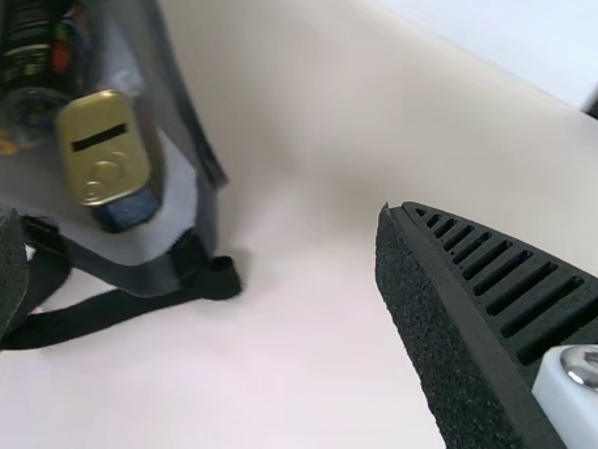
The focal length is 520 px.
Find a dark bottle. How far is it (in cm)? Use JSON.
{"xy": [46, 39], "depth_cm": 41.4}
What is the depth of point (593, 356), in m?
0.062
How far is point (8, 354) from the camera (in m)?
0.357
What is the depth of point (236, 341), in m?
0.339
